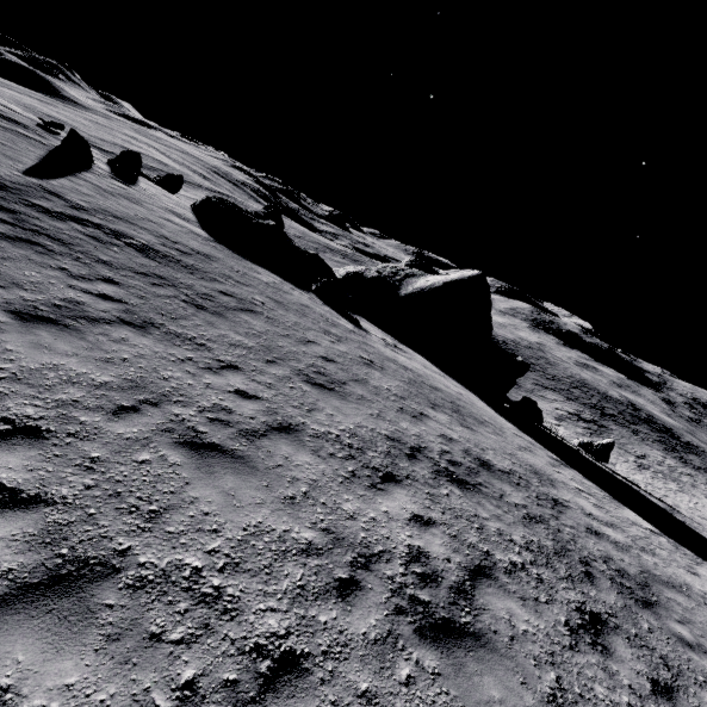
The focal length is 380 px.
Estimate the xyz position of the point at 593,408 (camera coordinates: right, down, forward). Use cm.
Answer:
(3473, 790, 5648)

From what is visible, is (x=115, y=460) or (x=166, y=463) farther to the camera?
(x=166, y=463)

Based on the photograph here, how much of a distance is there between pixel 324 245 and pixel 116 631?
7749 centimetres

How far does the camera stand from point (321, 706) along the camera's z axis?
366 centimetres

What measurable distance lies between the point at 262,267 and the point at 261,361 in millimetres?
11634

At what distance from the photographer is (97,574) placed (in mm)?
3718

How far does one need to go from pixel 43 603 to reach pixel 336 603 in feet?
9.67

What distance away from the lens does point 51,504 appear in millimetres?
4080

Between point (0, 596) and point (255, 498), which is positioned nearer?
point (0, 596)

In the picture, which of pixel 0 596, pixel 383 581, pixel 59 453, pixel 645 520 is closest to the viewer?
pixel 0 596

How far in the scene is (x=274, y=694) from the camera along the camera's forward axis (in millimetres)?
3560

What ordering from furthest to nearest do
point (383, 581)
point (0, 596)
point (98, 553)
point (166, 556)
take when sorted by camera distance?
1. point (383, 581)
2. point (166, 556)
3. point (98, 553)
4. point (0, 596)

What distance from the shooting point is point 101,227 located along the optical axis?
12.5 metres

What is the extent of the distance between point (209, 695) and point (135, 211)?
1755cm

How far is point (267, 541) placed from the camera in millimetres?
4945

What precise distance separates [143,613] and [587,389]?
7259 cm

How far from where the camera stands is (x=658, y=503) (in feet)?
58.6

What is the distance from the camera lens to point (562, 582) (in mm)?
7240

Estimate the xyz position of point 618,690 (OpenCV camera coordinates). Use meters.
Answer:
(3.69, 4.70, 5.53)

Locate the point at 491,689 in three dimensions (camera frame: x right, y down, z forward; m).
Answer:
(1.62, 3.95, 4.63)

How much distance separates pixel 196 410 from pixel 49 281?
15.8ft

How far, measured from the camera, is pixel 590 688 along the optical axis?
5.34 meters

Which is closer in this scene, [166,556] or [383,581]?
[166,556]
